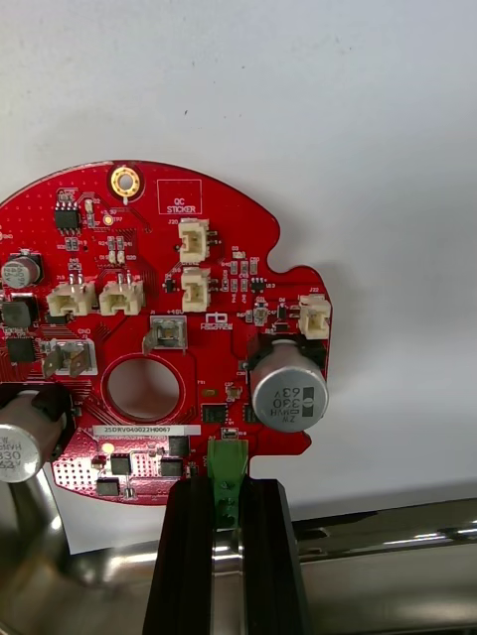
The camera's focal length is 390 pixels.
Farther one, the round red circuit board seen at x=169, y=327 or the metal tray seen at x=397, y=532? Measured from the camera, the farther of the round red circuit board seen at x=169, y=327 and the metal tray seen at x=397, y=532 is the metal tray.
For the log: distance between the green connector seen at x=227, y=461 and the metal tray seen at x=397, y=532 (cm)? The vector from the green connector seen at x=227, y=461 to the metal tray seen at x=397, y=532 has a length of 7.1 centimeters.
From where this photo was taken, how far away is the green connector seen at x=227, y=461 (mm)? Looking through the camera, the green connector seen at x=227, y=461 is about 101 millimeters away.
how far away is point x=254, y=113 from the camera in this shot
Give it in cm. In this image, the depth of point x=254, y=113 is roughly 9.4 centimeters.
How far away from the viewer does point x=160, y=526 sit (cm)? From the lens, point x=160, y=526 is about 13.6 centimeters away.
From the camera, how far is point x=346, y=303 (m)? In camera coordinates, point x=346, y=303 has a depth of 0.109 meters.
